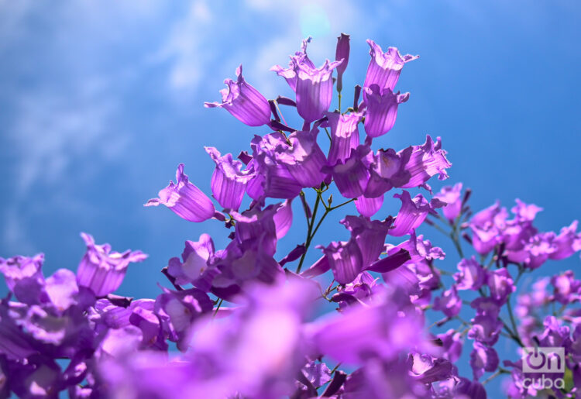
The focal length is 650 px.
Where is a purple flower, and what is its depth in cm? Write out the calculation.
Pixel: (369, 330)
Edge pixels: (310, 341), (421, 321)
Apparent span = √((421 - 310)² + (341 - 321)²) = 113 px
Real span ≈ 3.6 cm
Distance from the camera = focal length · real span / apparent span = 650 · 3.6 / 113 = 20.7 cm
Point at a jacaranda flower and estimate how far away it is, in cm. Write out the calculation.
Pixel: (184, 199)
Edge pixels: (164, 188), (213, 214)
Apparent span = √((213 - 164)² + (214 - 188)²) = 55 px
Real span ≈ 2.8 cm
Distance from the camera = focal length · real span / apparent span = 650 · 2.8 / 55 = 33.1 cm
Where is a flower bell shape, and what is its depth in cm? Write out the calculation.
Pixel: (309, 84)
Edge pixels: (303, 41), (320, 118)
Apparent span = √((320 - 303)² + (118 - 41)²) = 79 px
Real span ≈ 4.0 cm
Distance from the camera = focal length · real span / apparent span = 650 · 4.0 / 79 = 32.9 cm
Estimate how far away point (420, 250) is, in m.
0.32
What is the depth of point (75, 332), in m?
0.25
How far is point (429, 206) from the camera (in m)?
0.32
